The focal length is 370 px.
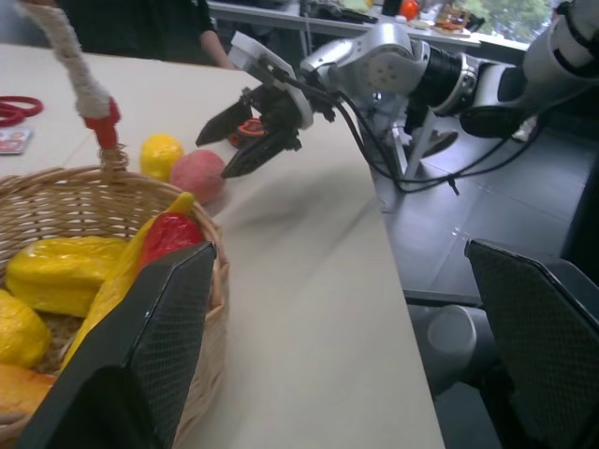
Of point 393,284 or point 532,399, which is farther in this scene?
point 393,284

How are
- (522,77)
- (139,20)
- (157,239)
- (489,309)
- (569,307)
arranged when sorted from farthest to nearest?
(139,20)
(522,77)
(157,239)
(489,309)
(569,307)

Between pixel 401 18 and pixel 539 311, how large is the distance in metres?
1.251

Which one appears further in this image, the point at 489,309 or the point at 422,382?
the point at 422,382

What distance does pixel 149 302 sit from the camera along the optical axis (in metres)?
0.065

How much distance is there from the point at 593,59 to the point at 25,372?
1.501ft

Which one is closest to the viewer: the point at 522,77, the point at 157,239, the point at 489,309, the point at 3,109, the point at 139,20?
the point at 489,309

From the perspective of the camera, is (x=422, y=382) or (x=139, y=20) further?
(x=139, y=20)

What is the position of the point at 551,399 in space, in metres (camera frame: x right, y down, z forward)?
(0.047, 0.032, 0.067)

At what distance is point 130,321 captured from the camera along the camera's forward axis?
0.062 meters

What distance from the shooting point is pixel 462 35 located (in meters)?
1.077

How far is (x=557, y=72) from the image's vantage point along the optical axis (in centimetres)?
31.5

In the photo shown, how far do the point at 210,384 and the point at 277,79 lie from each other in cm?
26.6

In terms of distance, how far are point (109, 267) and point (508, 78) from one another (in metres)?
0.398

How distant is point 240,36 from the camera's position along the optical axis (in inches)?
12.71

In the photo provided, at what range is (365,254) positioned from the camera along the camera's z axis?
1.302 ft

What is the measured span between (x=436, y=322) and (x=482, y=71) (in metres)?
0.296

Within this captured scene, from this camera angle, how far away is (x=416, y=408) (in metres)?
0.277

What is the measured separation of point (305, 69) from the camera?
36.9 centimetres

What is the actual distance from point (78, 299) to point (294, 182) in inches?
11.07

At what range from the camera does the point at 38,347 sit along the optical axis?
0.231 m

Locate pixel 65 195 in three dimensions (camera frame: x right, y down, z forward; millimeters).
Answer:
(-180, -23, 283)

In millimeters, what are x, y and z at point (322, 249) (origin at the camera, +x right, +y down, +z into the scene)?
(25, 25, 393)
